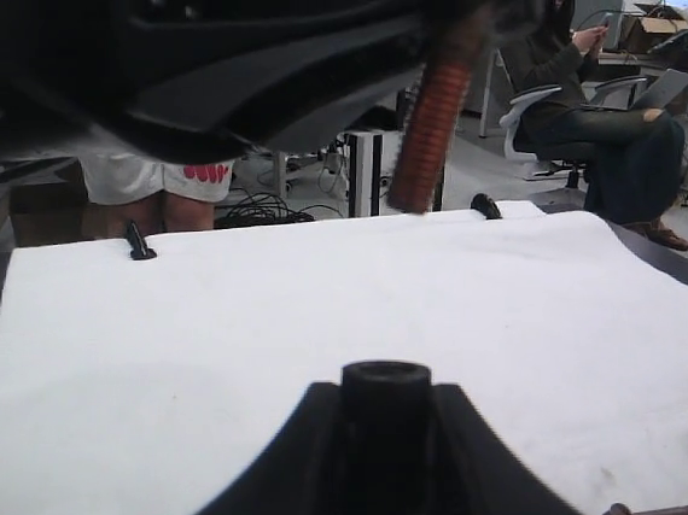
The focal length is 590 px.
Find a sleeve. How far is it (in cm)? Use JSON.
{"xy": [383, 470], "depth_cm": 10.3}
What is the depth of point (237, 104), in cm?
12.0
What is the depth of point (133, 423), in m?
0.359
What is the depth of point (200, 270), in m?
0.556
